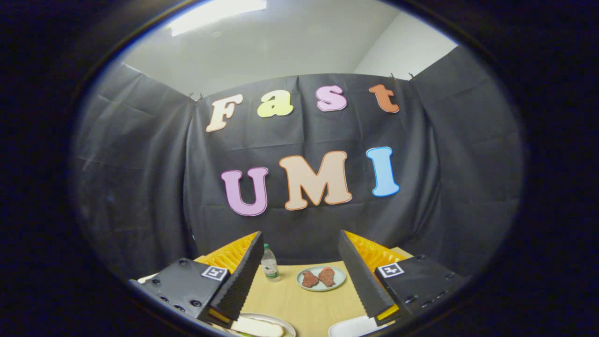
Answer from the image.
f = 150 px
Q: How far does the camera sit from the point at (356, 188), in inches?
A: 31.6
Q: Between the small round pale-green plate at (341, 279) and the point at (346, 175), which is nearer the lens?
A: small round pale-green plate at (341, 279)
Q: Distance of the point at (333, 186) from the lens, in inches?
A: 31.8
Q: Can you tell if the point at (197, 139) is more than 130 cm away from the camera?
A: No
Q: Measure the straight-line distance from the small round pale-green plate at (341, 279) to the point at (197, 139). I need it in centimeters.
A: 129.2
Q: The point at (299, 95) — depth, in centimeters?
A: 89.4
